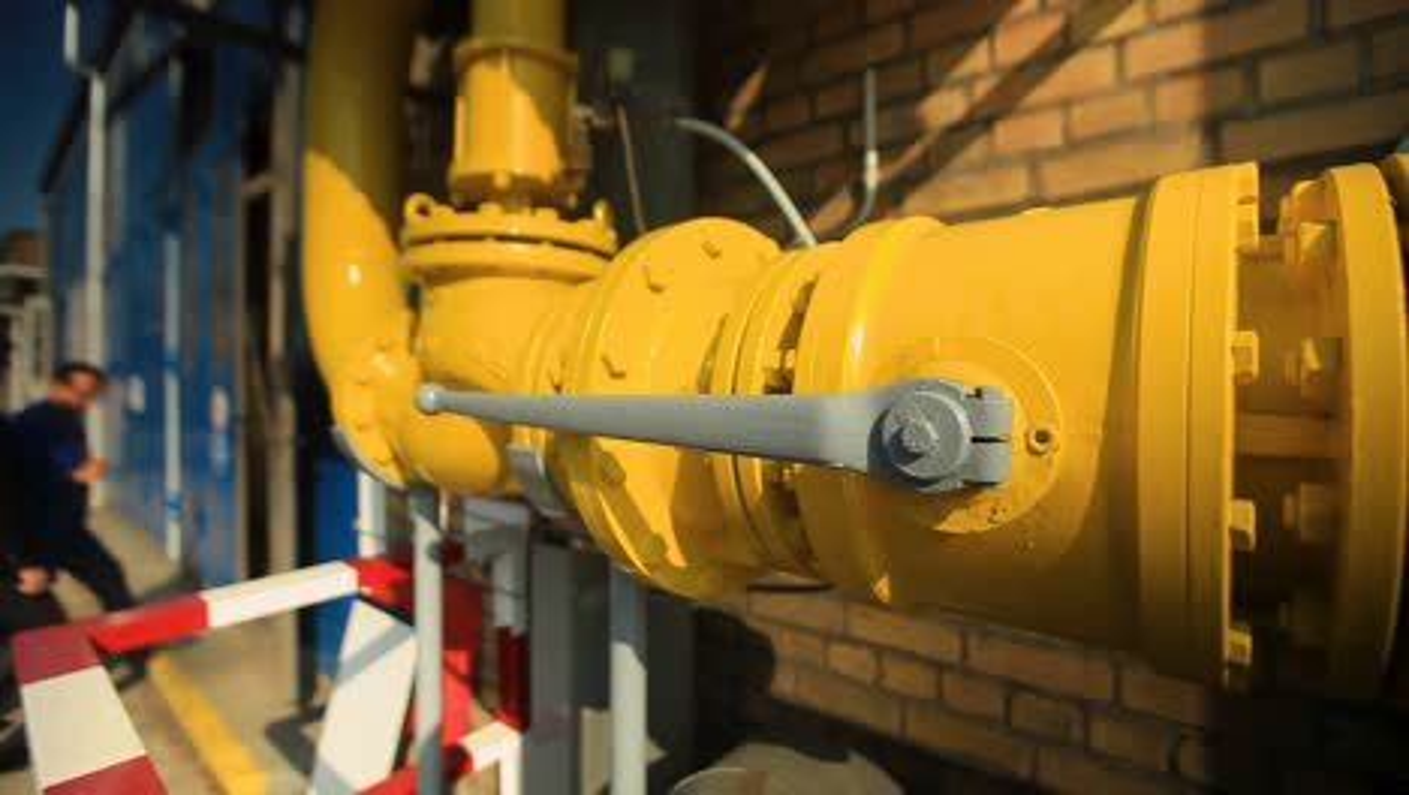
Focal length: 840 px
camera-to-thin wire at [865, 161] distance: 147.8 centimeters.
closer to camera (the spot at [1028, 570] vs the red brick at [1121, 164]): The spot at [1028, 570].
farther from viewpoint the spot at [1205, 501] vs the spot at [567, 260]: The spot at [567, 260].
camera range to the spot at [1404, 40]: 107.9 centimeters.
